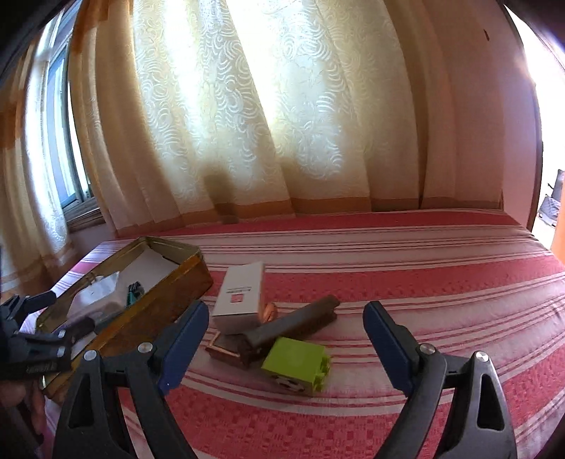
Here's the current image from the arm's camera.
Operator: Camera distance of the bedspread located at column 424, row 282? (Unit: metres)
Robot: around 0.213 metres
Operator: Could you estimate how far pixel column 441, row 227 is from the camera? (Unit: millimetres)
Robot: around 307 millimetres
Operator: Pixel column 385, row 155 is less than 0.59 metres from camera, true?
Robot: yes
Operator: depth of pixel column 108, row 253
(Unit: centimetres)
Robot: around 44.4 centimetres
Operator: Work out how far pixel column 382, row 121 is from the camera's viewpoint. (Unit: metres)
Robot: around 0.308 metres
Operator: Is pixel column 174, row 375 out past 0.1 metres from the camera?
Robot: no
